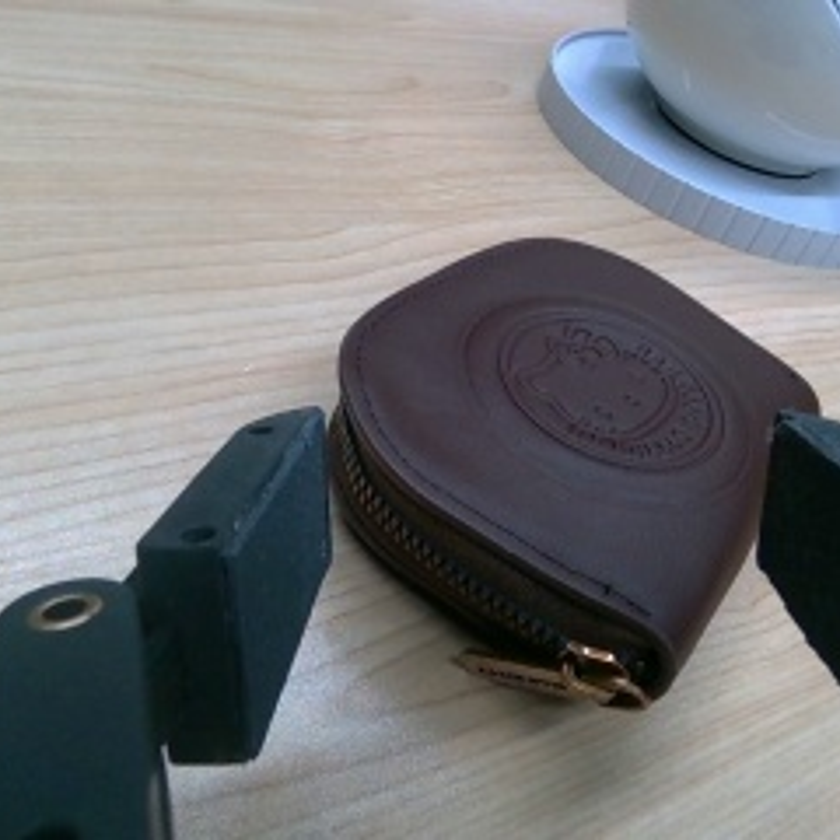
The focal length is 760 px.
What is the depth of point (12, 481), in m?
0.14
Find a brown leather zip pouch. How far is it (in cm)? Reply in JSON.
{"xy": [561, 404], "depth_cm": 14.9}
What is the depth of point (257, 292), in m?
0.19
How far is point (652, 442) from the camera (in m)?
0.15
